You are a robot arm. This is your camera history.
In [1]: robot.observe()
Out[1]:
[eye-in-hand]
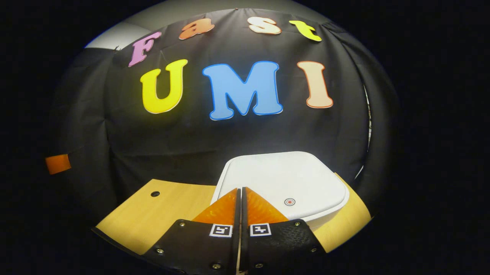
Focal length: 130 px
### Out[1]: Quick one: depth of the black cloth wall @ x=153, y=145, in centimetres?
About 54.9 cm.

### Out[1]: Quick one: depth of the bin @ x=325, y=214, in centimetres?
About 10.8 cm.

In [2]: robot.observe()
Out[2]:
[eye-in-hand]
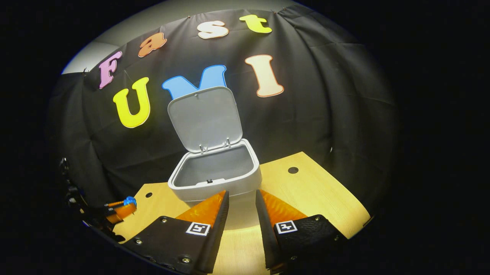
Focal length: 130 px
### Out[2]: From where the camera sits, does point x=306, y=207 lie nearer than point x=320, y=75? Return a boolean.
True

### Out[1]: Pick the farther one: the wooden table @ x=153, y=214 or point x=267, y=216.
The wooden table @ x=153, y=214.

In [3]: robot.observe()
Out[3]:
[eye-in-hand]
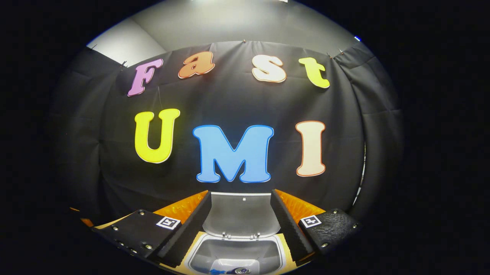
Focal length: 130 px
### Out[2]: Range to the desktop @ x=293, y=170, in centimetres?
About 59.9 cm.

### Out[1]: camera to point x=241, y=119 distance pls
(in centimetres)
About 51.8 cm.

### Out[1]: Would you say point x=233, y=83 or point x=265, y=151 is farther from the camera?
Point x=265, y=151.

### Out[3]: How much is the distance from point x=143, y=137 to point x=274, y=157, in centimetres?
About 64.7 cm.

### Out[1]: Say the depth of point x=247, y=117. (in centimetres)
About 51.7 cm.

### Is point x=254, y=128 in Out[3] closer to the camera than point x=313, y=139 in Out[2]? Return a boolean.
True

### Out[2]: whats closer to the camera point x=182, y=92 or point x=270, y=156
Point x=182, y=92.

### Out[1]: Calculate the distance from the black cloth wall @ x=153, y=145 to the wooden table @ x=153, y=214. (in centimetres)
About 41.0 cm.

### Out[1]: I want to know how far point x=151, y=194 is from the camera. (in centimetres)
About 42.9 cm.

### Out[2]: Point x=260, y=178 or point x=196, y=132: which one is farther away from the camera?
Point x=196, y=132.

